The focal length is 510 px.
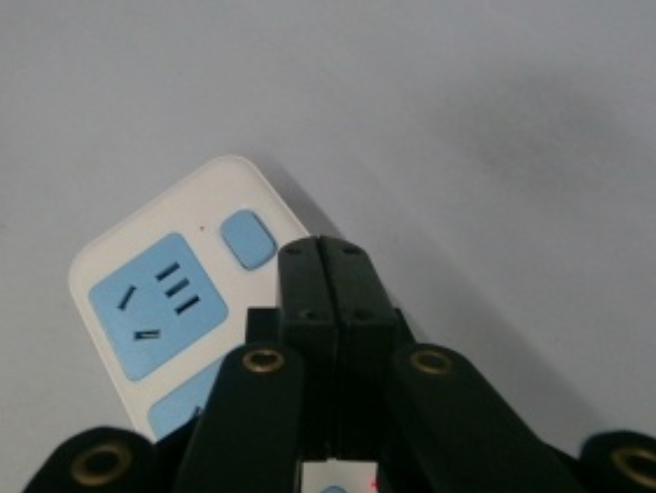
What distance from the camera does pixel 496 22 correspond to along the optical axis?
20.5 cm

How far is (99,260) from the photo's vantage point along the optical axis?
15.2 cm

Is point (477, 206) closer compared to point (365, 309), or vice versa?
point (365, 309)

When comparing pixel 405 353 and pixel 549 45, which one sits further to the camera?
pixel 549 45

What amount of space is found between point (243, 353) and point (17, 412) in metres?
0.143

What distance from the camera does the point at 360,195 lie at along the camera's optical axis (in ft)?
0.603

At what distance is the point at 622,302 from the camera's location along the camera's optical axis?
6.32 inches

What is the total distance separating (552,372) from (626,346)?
2.2 centimetres

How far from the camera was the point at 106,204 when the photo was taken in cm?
19.5

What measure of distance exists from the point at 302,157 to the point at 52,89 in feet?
0.422

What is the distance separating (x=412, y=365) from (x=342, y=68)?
16.0 cm

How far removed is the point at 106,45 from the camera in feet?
0.749

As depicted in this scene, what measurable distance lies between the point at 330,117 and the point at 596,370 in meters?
0.121

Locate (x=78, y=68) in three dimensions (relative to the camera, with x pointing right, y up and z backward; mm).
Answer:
(-118, 84, -225)

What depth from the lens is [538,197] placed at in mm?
176

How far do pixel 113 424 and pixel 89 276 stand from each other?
51mm

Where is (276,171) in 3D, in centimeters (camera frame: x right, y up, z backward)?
(-2.0, 2.8, -19.1)

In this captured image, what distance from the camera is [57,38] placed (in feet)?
0.771

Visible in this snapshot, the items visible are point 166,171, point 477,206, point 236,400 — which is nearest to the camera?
point 236,400

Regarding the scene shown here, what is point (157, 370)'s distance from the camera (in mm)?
137

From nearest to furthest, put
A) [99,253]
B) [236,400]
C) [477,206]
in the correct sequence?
[236,400] < [99,253] < [477,206]

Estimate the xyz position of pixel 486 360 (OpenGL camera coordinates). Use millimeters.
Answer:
(47, -34, -159)

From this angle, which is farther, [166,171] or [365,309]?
[166,171]
